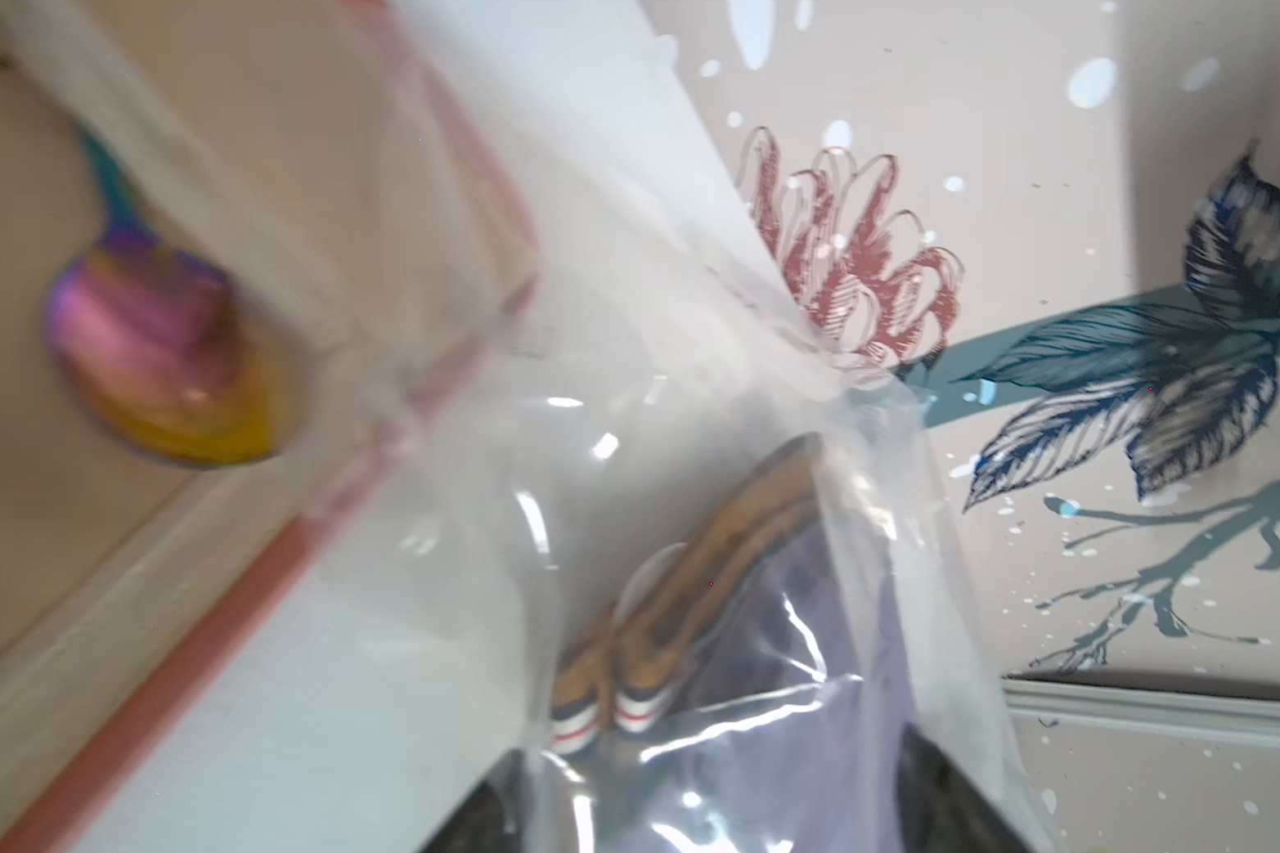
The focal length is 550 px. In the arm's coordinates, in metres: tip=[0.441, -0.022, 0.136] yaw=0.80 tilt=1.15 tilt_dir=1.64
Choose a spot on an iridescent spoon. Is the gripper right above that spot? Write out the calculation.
Iridescent spoon: at (177, 369)
Spot straight below the gripper: (384, 711)
Offset right in the picture ≈ -0.062 m
Offset up in the picture ≈ 0.072 m
Picture right, in the arm's axes = (cos(yaw), sin(yaw)) = (cos(0.80), sin(0.80)) = (0.697, 0.717)
Picture up, in the arm's axes = (-sin(yaw), cos(yaw)) = (-0.717, 0.697)
Move = offset right · picture right + offset up · picture up = -0.062 · (0.697, 0.717) + 0.072 · (-0.717, 0.697) = (-0.095, 0.006) m
Target = tip + move = (0.441, -0.022) + (-0.095, 0.006) = (0.346, -0.016) m
Distance to move = √((-0.095)² + 0.006²) = 0.095 m
Lined up (within 0.02 m)? 0.095 ≥ 0.02, so no
